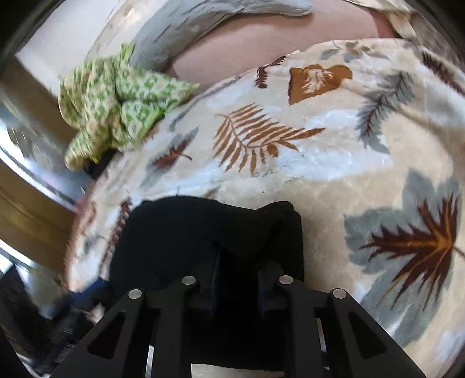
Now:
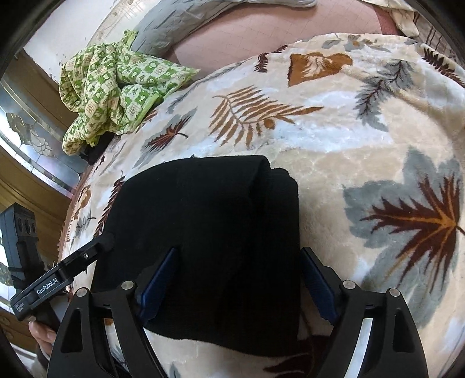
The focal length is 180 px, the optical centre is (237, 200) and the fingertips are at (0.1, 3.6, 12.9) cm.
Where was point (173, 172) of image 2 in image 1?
[186, 207]
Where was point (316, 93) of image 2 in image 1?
[317, 112]
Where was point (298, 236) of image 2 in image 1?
[301, 266]
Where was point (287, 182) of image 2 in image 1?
[292, 218]
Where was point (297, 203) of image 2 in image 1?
[301, 234]
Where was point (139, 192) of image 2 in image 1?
[151, 221]
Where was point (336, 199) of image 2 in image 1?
[337, 229]
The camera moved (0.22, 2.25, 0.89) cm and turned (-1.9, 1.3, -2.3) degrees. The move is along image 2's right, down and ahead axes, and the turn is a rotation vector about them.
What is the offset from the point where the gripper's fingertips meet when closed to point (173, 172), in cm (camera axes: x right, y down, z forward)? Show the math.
Same point in image 1: (186, 207)
Lens distortion: small
Without the rotation = (186, 207) rotated by (1.9, -1.3, 2.3) degrees = (181, 199)
Shift in y = 199 - 172 = 27 px
Pixels from centre = 199 - 200 = -1 px
Depth = (focal length * move down - pixels from centre * move ahead) / shift = (180 * 2.25 - (-1) * 0.89) / 27 = (405 - (-0.89)) / 27 = 405.89 / 27 = 15.0 cm
Right of the camera: about -5.7 cm
Down from the camera: about -2.5 cm
Offset = (right, down, depth) - fingertips = (-5.7, -2.5, 15.0) - (0.1, 3.6, 12.9) = (-5.8, -6.1, 2.1) cm
Would closing now pinch that exact spot? no
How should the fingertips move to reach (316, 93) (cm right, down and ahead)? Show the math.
Same point in image 1: (317, 112)
Lens distortion: too large to triangulate
Depth by eye: about 18.5 cm
Right of the camera: about 10.2 cm
Down from the camera: about -13.9 cm
Offset = (right, down, depth) - fingertips = (10.2, -13.9, 18.5) - (0.1, 3.6, 12.9) = (10.1, -17.5, 5.6) cm
Would closing now pinch that exact spot? no
